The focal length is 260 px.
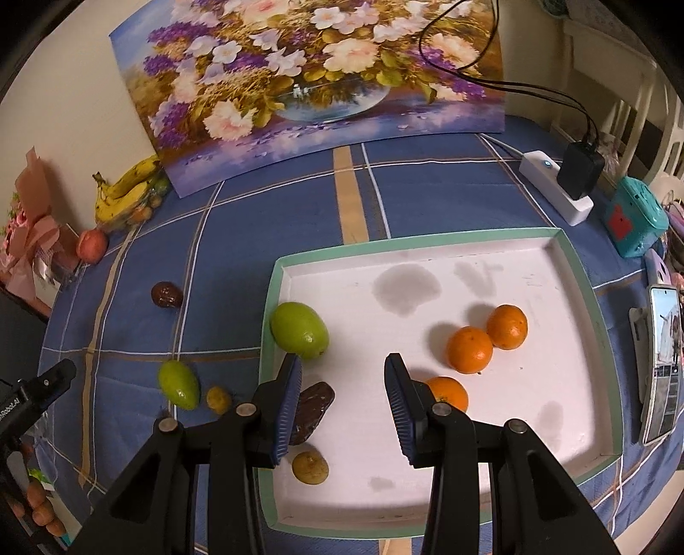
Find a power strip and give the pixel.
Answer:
(556, 188)

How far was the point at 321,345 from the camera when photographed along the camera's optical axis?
190 millimetres

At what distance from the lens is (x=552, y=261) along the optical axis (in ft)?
0.661

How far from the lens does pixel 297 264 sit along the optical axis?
9.26 inches

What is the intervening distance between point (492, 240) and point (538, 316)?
8.1 cm

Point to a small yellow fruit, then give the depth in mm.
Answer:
(310, 467), 149 mm

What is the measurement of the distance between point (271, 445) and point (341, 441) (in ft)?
0.421

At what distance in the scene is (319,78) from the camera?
0.883 ft

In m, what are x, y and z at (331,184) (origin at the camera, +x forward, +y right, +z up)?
(0.303, -0.011, 0.134)

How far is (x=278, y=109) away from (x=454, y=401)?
40.0 centimetres

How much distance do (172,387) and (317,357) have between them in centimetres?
13.7

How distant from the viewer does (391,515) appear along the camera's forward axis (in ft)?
0.451

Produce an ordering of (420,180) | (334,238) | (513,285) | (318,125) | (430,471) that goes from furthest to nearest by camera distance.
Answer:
(318,125) → (420,180) → (334,238) → (513,285) → (430,471)

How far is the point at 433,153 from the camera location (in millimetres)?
309

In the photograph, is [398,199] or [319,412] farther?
[398,199]

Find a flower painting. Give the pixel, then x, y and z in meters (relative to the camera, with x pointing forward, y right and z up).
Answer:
(325, 85), at (0.278, -0.022, 0.288)

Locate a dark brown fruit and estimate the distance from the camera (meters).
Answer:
(312, 409), 0.168 meters

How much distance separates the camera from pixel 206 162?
35.0 centimetres

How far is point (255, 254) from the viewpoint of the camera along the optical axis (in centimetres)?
27.6

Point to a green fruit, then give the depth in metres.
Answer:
(178, 384), 0.191 metres

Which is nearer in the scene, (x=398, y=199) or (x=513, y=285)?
(x=513, y=285)

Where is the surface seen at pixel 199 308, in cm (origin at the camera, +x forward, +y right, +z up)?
(26.0, -15.6, -1.7)
